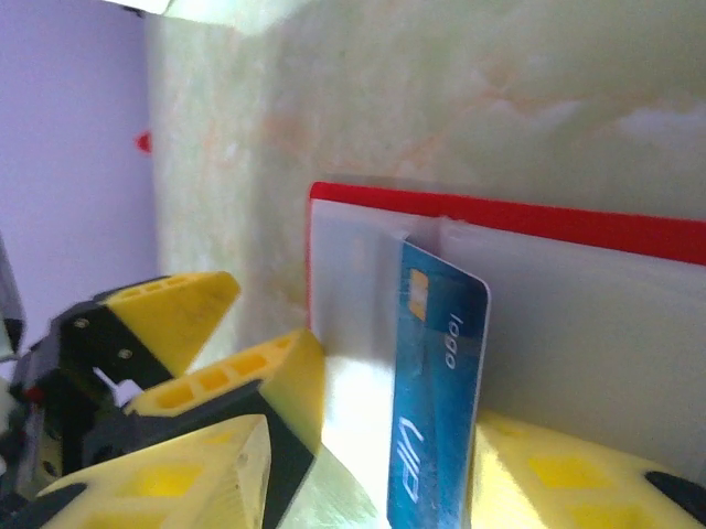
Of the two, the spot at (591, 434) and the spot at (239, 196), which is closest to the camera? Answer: The spot at (591, 434) is nearer the lens.
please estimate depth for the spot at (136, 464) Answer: Approximately 2.8 inches.
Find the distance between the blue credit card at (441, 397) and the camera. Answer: Close to 3.9 inches.
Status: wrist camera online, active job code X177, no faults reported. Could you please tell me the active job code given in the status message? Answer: The active job code is X177.
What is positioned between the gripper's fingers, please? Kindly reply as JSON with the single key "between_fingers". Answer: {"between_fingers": "blue card"}
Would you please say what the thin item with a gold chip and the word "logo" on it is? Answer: A bank-style card
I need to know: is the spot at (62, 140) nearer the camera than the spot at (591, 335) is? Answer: Nope.
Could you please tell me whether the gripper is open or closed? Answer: Partly open
